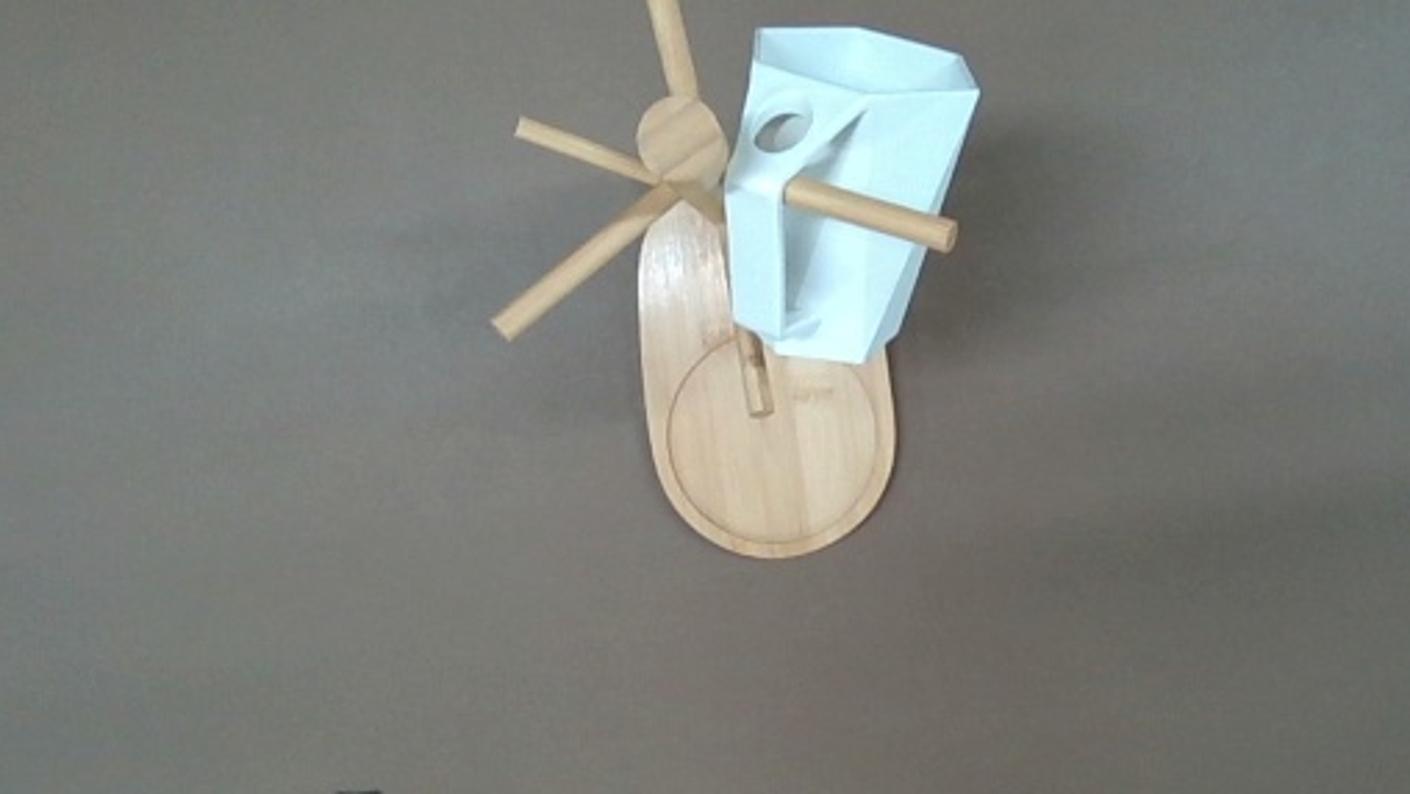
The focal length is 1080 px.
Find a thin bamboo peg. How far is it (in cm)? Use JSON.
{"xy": [814, 195], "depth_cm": 33.1}
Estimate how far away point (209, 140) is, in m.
0.608
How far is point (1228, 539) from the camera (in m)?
0.608
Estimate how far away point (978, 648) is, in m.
0.622
